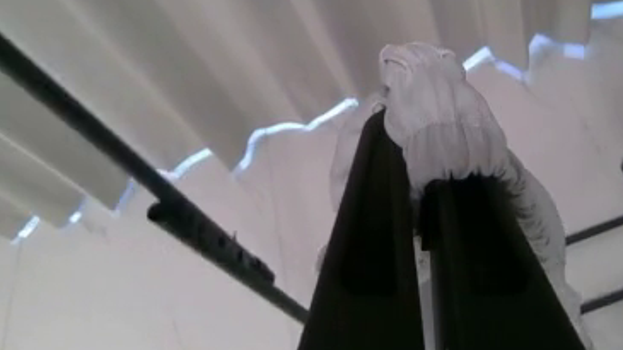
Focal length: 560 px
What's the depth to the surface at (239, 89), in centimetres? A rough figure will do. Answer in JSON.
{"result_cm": 143}

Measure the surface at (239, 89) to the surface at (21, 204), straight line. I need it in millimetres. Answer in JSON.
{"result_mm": 691}

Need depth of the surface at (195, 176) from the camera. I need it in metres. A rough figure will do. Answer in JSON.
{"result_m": 1.61}

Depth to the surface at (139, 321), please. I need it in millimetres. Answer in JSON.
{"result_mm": 1447}

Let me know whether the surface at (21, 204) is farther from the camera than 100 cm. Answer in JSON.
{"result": true}

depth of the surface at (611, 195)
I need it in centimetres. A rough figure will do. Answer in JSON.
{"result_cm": 117}

